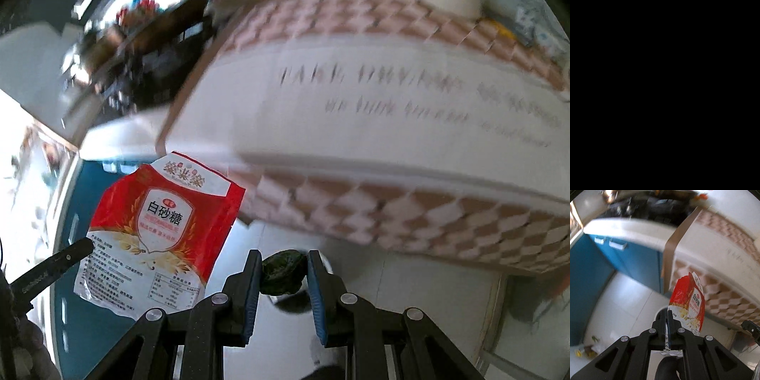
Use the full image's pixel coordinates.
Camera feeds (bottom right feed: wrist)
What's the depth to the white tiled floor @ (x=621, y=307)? roughly 95.2 cm
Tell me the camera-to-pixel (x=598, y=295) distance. roughly 92.9 cm
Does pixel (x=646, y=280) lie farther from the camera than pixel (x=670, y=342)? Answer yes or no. yes
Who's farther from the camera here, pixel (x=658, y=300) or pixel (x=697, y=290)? pixel (x=658, y=300)
